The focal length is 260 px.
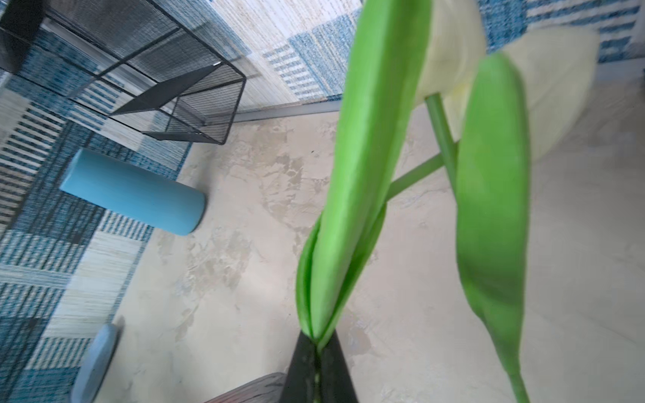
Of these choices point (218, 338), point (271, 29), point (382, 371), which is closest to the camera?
point (382, 371)

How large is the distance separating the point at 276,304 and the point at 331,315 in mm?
284

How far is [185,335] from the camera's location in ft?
1.429

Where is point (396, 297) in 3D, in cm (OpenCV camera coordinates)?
(7.3, 8.9, 25.7)

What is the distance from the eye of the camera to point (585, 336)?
17.7 centimetres

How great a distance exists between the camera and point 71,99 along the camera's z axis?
0.574m

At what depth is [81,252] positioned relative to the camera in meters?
0.626

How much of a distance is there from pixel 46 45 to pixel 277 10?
583mm

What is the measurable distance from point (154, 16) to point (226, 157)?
0.842ft

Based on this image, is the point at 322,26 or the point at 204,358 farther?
the point at 204,358

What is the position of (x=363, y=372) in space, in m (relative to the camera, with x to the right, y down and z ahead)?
(0.040, 0.155, 0.250)

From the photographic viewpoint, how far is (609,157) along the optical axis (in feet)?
0.657

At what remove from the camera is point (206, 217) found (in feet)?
1.748

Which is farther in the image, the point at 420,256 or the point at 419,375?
the point at 420,256

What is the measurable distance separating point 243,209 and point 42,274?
0.540 meters

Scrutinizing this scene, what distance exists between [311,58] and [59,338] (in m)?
0.851

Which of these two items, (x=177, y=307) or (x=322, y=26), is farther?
(x=177, y=307)

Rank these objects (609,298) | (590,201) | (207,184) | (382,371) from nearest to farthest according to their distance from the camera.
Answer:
(609,298)
(590,201)
(382,371)
(207,184)

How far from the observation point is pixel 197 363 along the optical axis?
0.394 metres

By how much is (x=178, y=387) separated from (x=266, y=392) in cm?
25.9

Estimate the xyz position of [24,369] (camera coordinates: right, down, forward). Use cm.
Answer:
(-69.3, 36.5, 58.1)

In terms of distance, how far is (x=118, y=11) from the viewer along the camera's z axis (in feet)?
1.439

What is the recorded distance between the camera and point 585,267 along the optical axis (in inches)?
7.39
